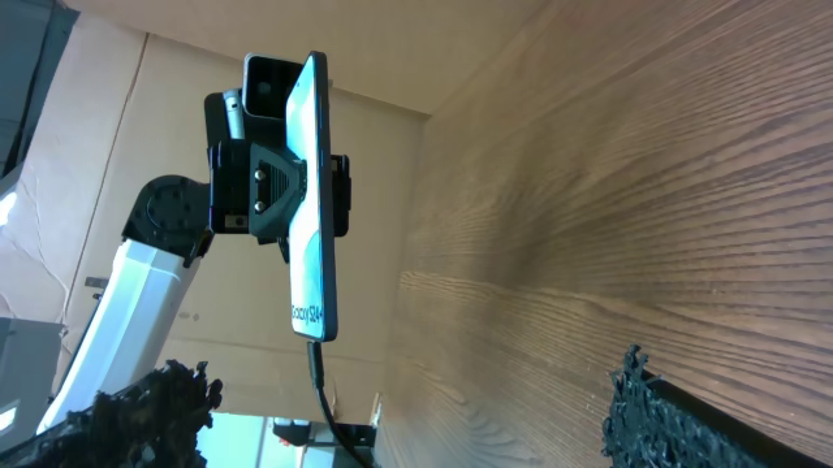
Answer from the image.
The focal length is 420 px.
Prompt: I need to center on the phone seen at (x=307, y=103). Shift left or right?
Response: left

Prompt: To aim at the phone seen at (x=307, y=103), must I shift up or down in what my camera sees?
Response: up

